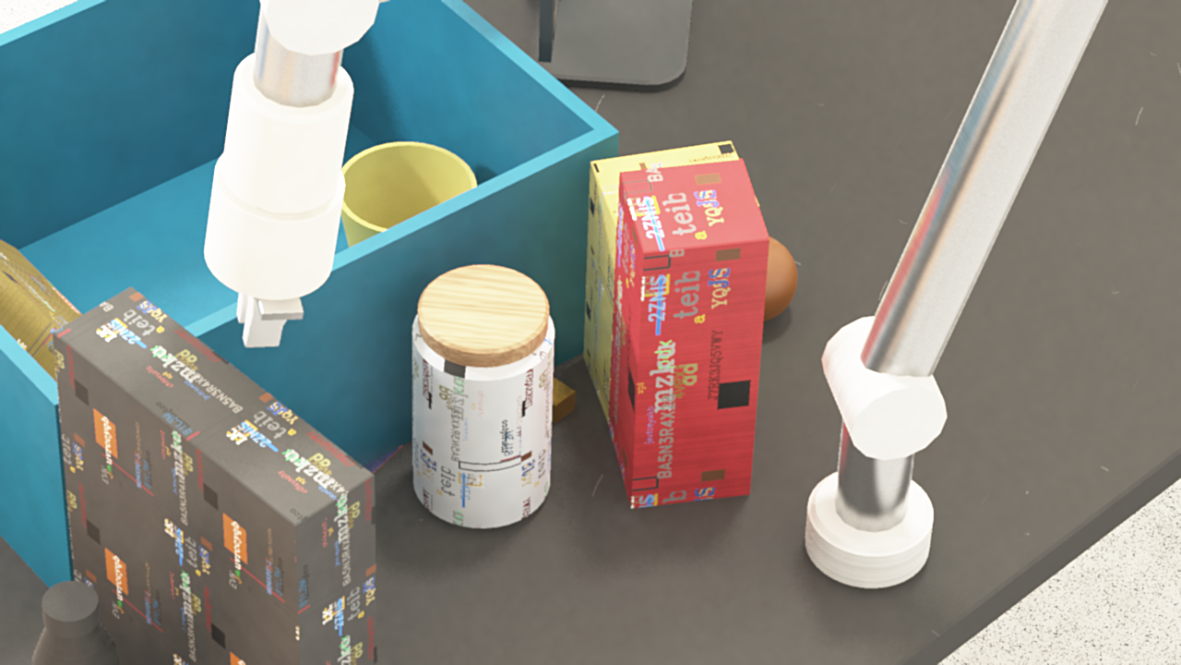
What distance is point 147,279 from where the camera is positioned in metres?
2.505

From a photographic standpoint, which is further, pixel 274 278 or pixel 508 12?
pixel 508 12

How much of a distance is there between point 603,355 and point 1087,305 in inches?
13.04

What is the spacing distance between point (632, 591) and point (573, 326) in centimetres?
20.6

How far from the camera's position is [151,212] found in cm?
255.2

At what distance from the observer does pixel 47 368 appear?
91.57 inches

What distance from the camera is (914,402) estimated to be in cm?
223.1

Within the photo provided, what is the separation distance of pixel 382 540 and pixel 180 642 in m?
0.224

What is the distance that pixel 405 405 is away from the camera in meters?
2.384

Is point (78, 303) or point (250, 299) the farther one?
point (78, 303)

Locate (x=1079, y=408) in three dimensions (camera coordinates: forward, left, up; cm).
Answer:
(244.5, -30.5, -4.7)

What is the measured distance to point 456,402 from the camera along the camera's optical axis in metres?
2.279

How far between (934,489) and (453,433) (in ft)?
1.004

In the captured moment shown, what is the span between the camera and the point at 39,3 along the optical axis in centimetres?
385.6

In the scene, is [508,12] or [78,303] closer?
[78,303]

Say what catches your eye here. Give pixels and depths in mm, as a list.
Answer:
- jar [482, 396]: 2272 mm

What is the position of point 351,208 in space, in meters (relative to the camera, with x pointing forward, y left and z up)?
(2.481, 0.151, 0.079)

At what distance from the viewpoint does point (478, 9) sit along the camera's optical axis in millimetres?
2707
